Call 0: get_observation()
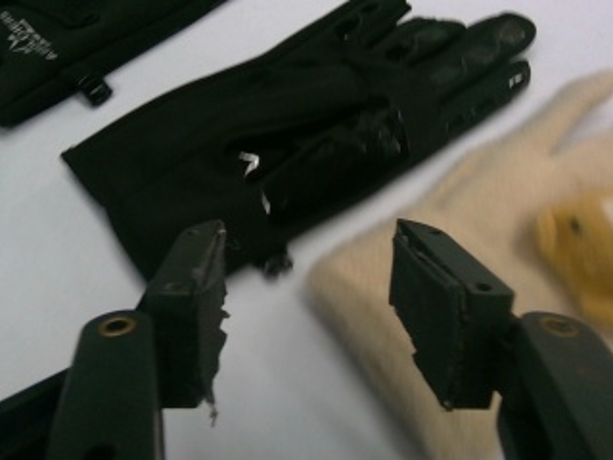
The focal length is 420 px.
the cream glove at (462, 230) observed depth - 14.4 cm
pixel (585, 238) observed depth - 13.2 cm
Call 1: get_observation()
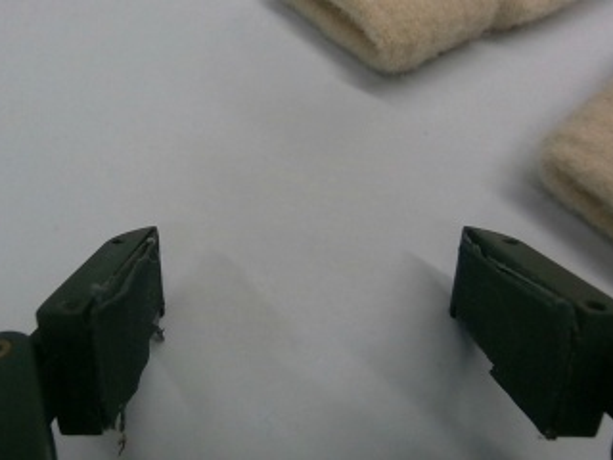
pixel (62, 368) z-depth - 6.1 cm
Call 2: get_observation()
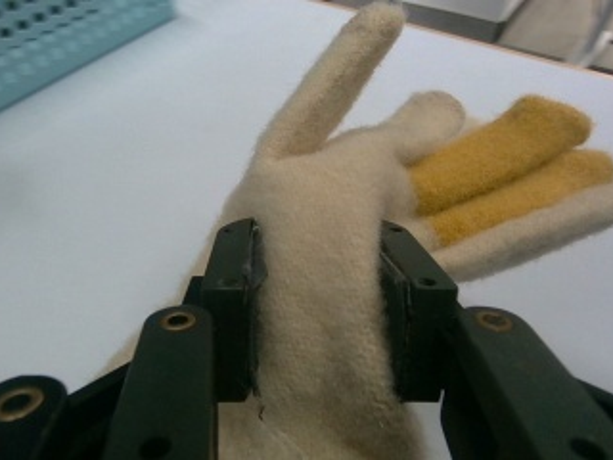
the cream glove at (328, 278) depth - 8.5 cm
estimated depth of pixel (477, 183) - 11.8 cm
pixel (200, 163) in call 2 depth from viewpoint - 28.9 cm
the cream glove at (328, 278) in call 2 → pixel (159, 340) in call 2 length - 3.6 cm
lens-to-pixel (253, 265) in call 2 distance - 8.8 cm
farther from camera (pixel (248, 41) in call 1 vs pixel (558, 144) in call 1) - Pixel (248, 41) in call 1
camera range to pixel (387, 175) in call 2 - 10.9 cm
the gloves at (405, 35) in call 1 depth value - 13.7 cm
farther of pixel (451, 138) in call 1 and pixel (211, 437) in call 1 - Pixel (451, 138) in call 1
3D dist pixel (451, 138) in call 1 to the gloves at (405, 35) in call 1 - 3.7 cm
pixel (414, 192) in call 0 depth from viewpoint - 17.8 cm
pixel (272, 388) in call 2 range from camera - 8.4 cm
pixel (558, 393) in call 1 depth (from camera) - 6.5 cm
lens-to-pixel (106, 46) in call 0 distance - 21.0 cm
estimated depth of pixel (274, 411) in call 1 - 9.8 cm
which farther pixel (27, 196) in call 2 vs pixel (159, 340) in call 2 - Pixel (27, 196) in call 2
